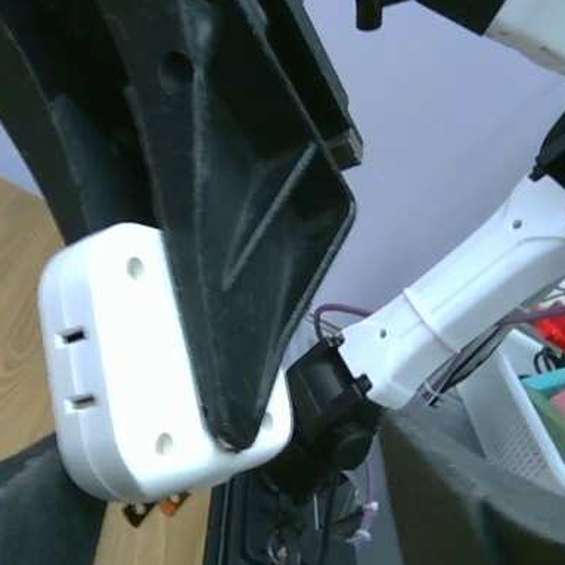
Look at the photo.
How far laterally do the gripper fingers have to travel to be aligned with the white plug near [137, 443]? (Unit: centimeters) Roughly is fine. 2 to the left
